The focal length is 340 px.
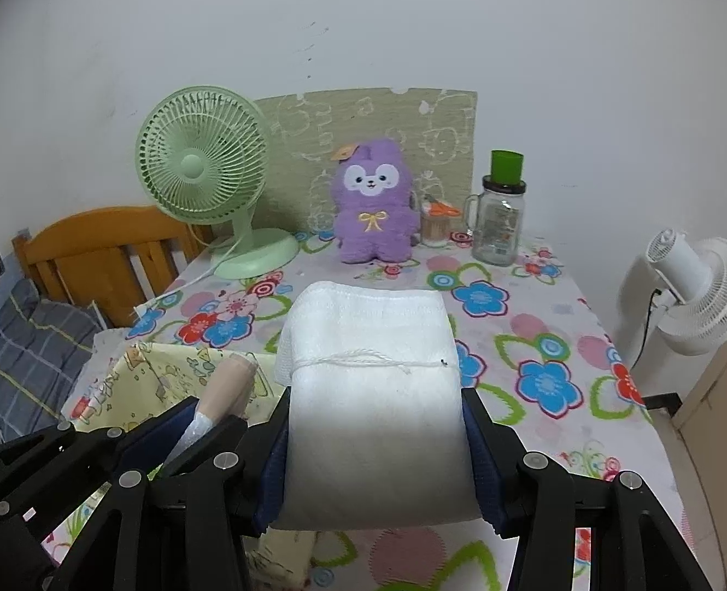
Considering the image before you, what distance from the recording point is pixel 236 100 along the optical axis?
0.375 metres

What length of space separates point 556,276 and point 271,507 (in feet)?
1.838

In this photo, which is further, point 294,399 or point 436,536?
point 436,536

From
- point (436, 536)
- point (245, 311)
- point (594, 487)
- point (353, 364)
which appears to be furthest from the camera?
point (245, 311)

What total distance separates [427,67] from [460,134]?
143 mm

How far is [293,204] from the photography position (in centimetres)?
67.1

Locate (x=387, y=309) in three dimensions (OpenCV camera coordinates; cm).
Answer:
(0.9, 0.5, 12.7)

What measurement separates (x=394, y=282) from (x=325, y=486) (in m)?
0.436

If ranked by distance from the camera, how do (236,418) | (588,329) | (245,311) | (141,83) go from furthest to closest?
(141,83) → (245,311) → (588,329) → (236,418)

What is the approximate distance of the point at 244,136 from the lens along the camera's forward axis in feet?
1.331

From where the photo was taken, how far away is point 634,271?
64.7 cm

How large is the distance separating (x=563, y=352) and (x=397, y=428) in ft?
1.161

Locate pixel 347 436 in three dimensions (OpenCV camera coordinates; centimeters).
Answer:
(-0.5, 4.2, 9.5)

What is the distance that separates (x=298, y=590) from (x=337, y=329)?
0.713ft

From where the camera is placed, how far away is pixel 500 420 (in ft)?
0.964

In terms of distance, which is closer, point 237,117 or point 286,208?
point 237,117

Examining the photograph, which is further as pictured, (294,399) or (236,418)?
(236,418)

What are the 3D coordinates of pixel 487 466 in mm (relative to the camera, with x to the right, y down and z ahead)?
(32, 45, 77)

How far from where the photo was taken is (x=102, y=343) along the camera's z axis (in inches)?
23.28

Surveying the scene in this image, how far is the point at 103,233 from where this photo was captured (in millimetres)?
693

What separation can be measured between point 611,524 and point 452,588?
0.201 metres

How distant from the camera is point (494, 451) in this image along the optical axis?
78 millimetres

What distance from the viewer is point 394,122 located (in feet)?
1.845
